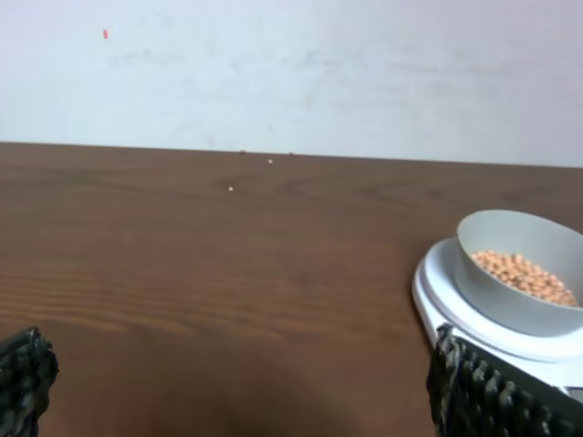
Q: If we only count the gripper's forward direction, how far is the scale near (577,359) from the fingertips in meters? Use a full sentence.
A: The axial distance from the jaws to the scale near (577,359) is 0.153 metres.
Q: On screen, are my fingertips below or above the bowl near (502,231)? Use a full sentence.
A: The fingertips appear below the bowl near (502,231) in the picture.
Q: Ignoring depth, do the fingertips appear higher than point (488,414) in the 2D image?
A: Yes.
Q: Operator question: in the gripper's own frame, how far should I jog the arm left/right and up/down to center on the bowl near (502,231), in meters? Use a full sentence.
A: In the tool frame, pointing the fingers straight at the bowl near (502,231) calls for a shift of 0.238 metres to the right and 0.097 metres down.
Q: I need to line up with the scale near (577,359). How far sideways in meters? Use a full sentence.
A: Centering the tool tip on the scale near (577,359) calls for a sideways translation of 0.258 metres to the right.
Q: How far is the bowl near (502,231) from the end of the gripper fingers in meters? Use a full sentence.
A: The bowl near (502,231) lies roughly 0.358 metres from the fingertips.
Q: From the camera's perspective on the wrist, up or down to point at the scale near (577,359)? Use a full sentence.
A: Per the wrist feed, pointing the jaws at the scale near (577,359) needs a move down.
